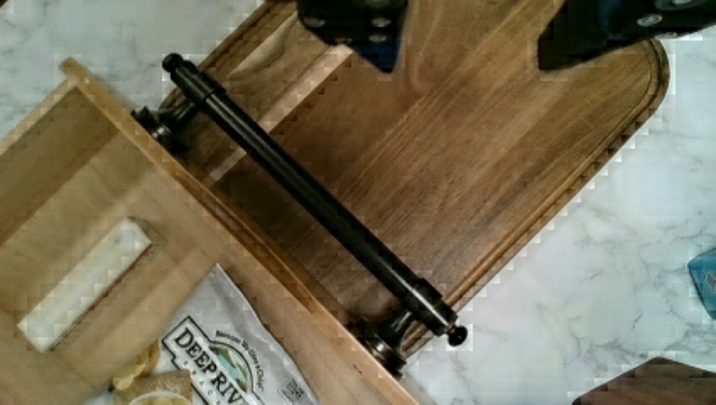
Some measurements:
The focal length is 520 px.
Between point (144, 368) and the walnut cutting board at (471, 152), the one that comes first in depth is point (144, 368).
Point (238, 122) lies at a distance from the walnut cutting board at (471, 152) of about 19.5 cm.
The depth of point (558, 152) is 44.3 cm.
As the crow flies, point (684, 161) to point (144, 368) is 46.8 cm.
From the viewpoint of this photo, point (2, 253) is 43.0 cm away.
